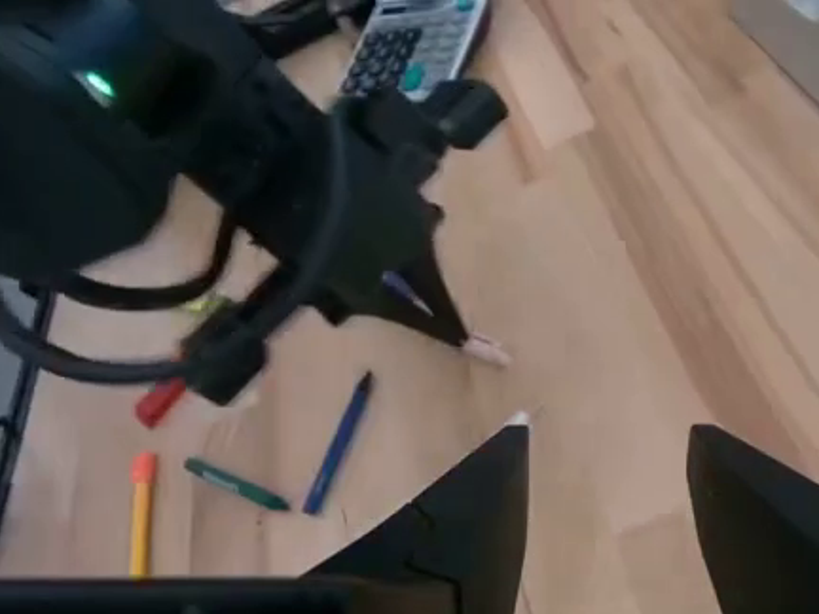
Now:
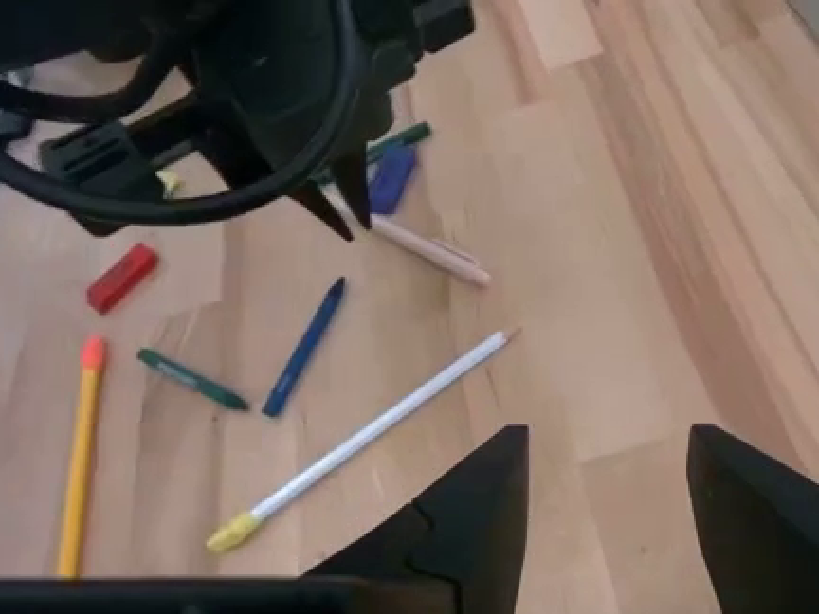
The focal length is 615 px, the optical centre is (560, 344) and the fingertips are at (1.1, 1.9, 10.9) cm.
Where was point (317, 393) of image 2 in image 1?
[354, 488]
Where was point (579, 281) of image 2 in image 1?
[595, 352]
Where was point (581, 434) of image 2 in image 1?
[611, 506]
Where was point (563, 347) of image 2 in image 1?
[586, 420]
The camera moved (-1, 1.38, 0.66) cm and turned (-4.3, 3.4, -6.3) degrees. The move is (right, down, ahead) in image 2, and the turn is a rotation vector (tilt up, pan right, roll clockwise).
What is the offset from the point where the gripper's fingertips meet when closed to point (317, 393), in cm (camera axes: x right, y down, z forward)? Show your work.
Same point in image 1: (354, 488)
Lens distortion: small
Without the rotation = (354, 488) rotated by (4.3, -3.4, 6.3) degrees = (303, 417)
Shift in y = 417 - 393 = 24 px
Pixels from centre = 417 - 344 = 73 px
Depth = (focal length * move down - pixels from centre * move ahead) / shift = (615 * 1.38 - 73 * 0.66) / 24 = (848.7 - 48.18) / 24 = 800.52 / 24 = 33.4 cm
Right of the camera = (x - centre x) * depth / focal length = (317 - 560) * 33.4 / 615 = -13.2 cm
Down from the camera = (y - centre y) * depth / focal length = (393 - 344) * 33.4 / 615 = 2.7 cm
Offset = (right, down, depth) - fingertips = (-13.2, 2.7, 33.4) - (1.1, 1.9, 10.9) = (-14.3, 0.8, 22.5) cm
If I closed now, would that point be between the fingertips? no
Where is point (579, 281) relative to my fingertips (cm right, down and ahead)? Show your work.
Same point in image 1: (595, 352)
Lens distortion: small
Without the rotation = (595, 352) rotated by (4.3, -3.4, 6.3) degrees = (560, 308)
Shift in y = 308 - 281 = 27 px
Pixels from centre = 308 - 344 = -36 px
Depth = (focal length * move down - pixels from centre * move ahead) / shift = (615 * 1.38 - (-36) * 0.66) / 27 = (848.7 - (-23.76)) / 27 = 872.46 / 27 = 32.3 cm
Right of the camera = (x - centre x) * depth / focal length = (579 - 560) * 32.3 / 615 = 1.0 cm
Down from the camera = (y - centre y) * depth / focal length = (281 - 344) * 32.3 / 615 = -3.3 cm
Offset = (right, down, depth) - fingertips = (1.0, -3.3, 32.3) - (1.1, 1.9, 10.9) = (-0.1, -5.2, 21.4) cm
If I closed now, would that point be between the fingertips? no
